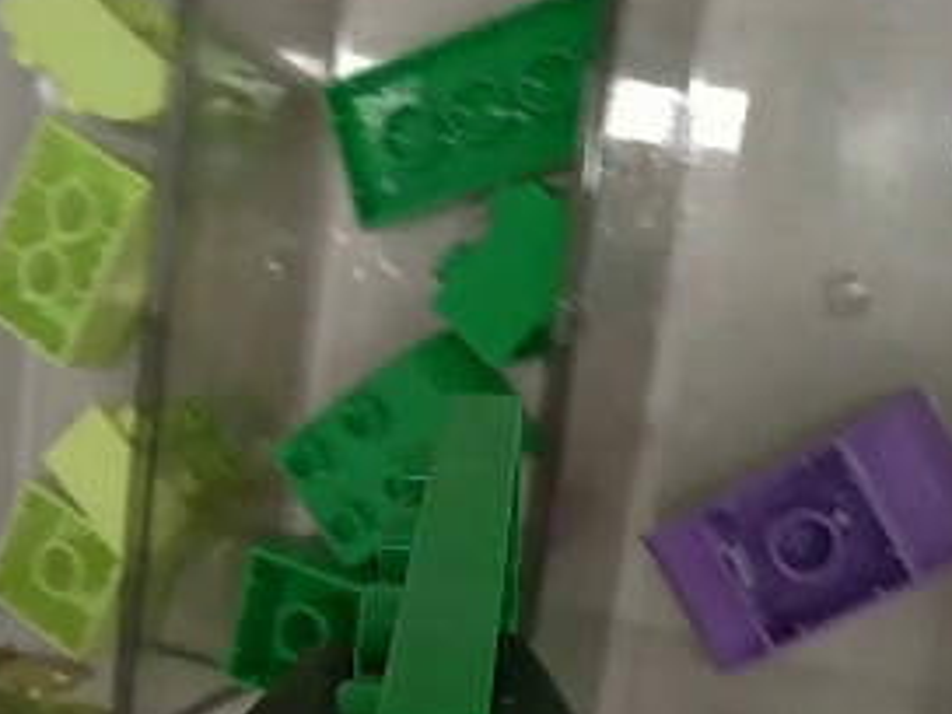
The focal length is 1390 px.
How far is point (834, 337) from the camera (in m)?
0.27
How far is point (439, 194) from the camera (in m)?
0.29
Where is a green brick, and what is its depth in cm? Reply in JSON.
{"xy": [376, 428], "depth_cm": 28.5}
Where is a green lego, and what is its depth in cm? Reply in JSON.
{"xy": [502, 278], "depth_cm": 26.2}
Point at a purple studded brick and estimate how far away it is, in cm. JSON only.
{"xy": [852, 523], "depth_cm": 25.6}
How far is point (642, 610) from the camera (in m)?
0.30
